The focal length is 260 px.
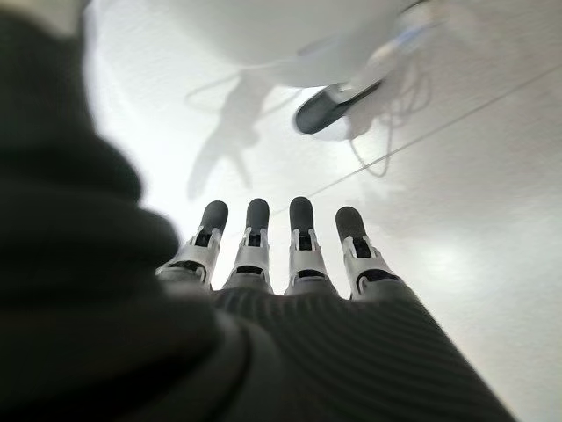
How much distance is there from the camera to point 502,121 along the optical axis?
0.398m

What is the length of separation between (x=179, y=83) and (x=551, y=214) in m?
0.683

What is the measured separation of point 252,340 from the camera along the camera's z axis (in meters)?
0.058

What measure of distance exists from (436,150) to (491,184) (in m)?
0.096

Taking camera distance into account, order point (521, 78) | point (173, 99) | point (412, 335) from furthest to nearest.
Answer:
point (173, 99)
point (521, 78)
point (412, 335)

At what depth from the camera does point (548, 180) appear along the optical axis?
388mm

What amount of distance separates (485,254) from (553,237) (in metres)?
0.099

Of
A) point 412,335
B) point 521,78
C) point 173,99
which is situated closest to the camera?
point 412,335

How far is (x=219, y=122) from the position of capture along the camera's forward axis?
0.518 m

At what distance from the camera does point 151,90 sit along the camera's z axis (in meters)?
0.548

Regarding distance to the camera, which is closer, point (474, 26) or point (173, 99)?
point (474, 26)

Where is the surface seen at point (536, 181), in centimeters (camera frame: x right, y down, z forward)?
(42.7, -5.2, 39.2)

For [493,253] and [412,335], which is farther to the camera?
[493,253]

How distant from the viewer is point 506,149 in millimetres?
400

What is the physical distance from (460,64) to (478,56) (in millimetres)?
27

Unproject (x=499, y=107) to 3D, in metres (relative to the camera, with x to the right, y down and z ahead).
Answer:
(0.373, -0.166, 0.397)

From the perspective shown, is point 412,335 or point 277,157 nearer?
point 412,335

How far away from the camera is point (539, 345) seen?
40.8 cm

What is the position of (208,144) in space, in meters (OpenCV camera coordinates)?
(-0.101, -0.142, 0.527)

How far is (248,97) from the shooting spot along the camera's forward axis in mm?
499

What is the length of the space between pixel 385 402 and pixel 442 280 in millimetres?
489

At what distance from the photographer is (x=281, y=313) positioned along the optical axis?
67 mm

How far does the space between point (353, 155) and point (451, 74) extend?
0.617 feet
